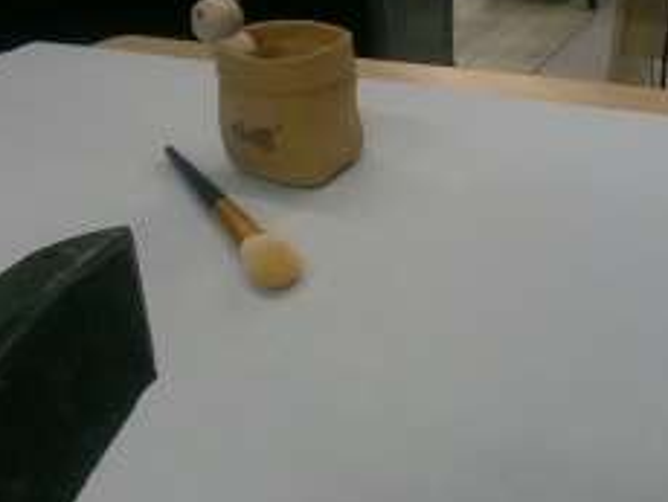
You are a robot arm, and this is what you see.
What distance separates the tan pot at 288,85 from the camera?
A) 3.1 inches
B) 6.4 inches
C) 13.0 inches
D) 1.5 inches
C
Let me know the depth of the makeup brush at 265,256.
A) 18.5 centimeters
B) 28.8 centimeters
B
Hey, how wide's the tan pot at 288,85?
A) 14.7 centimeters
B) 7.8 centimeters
B
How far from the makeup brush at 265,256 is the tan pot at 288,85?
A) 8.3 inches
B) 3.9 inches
B
